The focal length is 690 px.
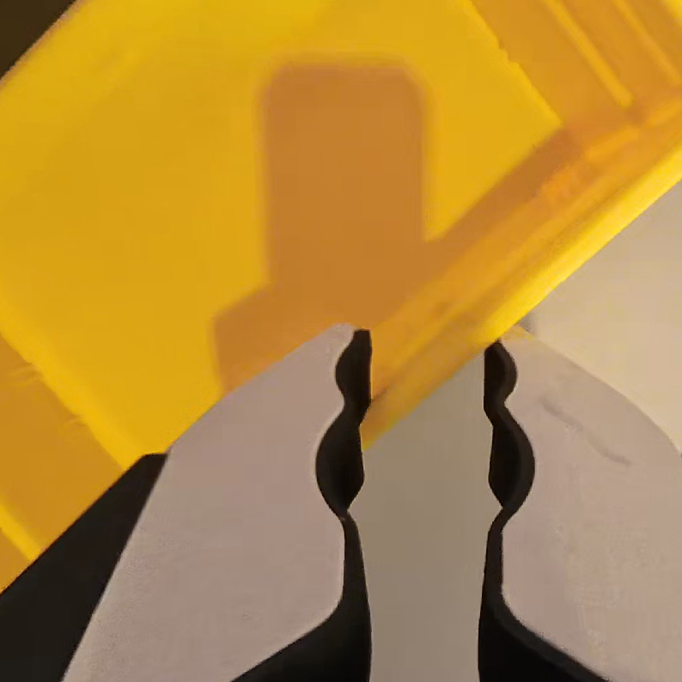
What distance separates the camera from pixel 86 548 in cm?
8.4

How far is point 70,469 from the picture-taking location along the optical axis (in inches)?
9.14

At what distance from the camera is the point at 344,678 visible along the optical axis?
74 millimetres

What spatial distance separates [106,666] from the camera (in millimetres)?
70

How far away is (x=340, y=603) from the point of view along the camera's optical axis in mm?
72

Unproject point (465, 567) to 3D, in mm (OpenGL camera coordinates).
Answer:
(44, -79, -232)

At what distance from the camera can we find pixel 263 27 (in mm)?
220

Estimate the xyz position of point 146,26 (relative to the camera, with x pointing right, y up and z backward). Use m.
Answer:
(-0.056, 0.094, -0.227)

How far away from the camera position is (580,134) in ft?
0.644

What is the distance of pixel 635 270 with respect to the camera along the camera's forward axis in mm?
208

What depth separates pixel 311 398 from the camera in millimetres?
108
